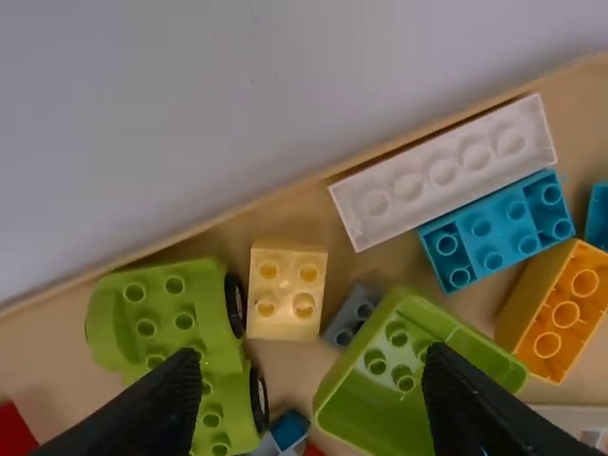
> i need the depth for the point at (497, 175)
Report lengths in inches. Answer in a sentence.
The distance between the camera and the point at (497, 175) comes out to 6 inches.
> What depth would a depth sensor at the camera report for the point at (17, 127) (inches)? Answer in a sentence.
Relative to the camera, the point at (17, 127) sits at a depth of 6 inches.
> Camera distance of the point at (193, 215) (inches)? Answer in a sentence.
The depth at the point at (193, 215) is 7 inches.
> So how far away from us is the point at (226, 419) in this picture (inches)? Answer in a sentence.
The point at (226, 419) is at a depth of 6 inches.
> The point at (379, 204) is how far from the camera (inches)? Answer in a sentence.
The point at (379, 204) has a depth from the camera of 6 inches.
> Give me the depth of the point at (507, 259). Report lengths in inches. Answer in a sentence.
The estimated depth of the point at (507, 259) from the camera is 6 inches.
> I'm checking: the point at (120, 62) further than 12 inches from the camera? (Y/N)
N
